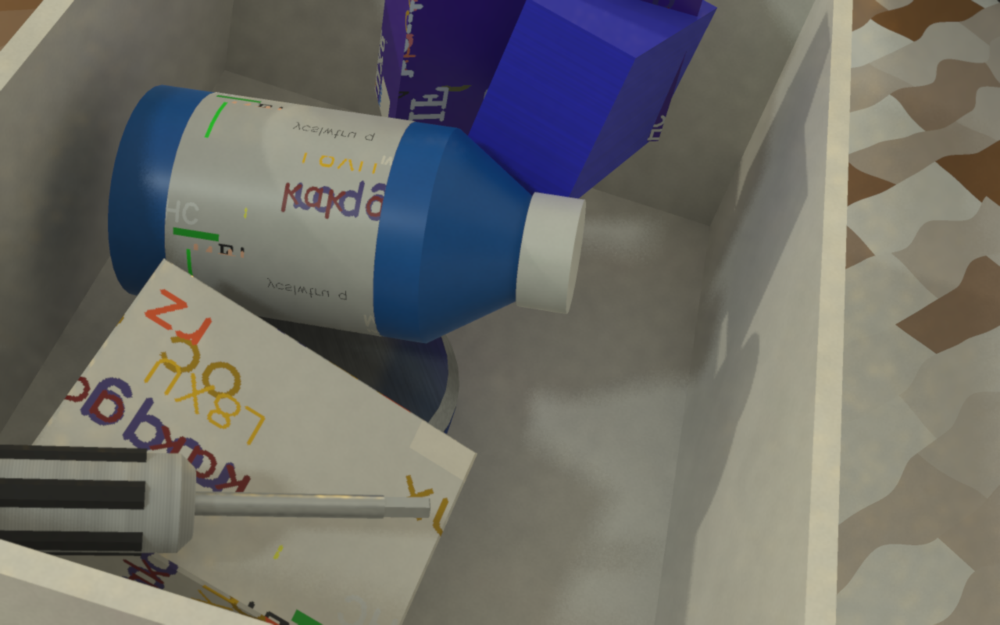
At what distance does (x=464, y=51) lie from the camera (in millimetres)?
401

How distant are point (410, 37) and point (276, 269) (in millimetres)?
83

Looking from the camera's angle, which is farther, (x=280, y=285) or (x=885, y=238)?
(x=885, y=238)

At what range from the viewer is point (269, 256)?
1.149 feet

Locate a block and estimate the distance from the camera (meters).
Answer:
[582, 88], 0.367 meters

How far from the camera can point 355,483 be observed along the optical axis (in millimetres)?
330

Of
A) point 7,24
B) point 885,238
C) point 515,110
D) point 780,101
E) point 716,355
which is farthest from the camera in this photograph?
point 885,238

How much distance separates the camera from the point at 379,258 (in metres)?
0.35

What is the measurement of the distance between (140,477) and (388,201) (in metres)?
0.10

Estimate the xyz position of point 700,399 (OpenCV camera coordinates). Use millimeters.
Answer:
(61, 27, 434)

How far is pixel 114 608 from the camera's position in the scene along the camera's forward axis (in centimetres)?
23.0

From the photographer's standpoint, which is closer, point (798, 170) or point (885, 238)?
point (798, 170)

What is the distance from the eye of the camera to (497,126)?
0.38 metres

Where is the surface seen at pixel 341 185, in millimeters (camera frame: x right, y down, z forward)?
(-39, -31, 346)

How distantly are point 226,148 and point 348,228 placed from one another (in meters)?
0.04

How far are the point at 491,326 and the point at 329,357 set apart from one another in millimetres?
86

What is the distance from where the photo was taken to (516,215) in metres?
0.36

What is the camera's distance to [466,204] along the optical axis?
0.35 metres
